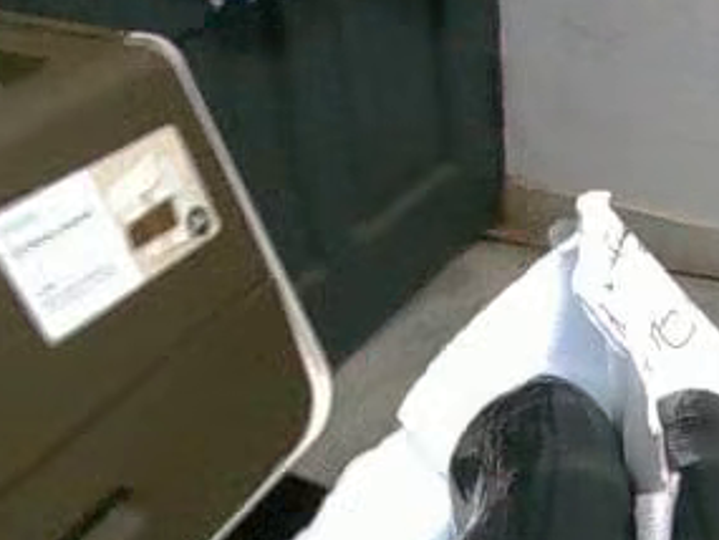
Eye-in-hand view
Q: From where this photo was taken, how far away is the surface at (210, 31)?
A: about 106.7 cm
Q: Is the surface at (8, 314) located more distant from the camera compared to the surface at (712, 412)? Answer yes or no.
A: yes
Q: how about the surface at (283, 440), is it farther than 90 cm from the camera
Answer yes or no.
A: no
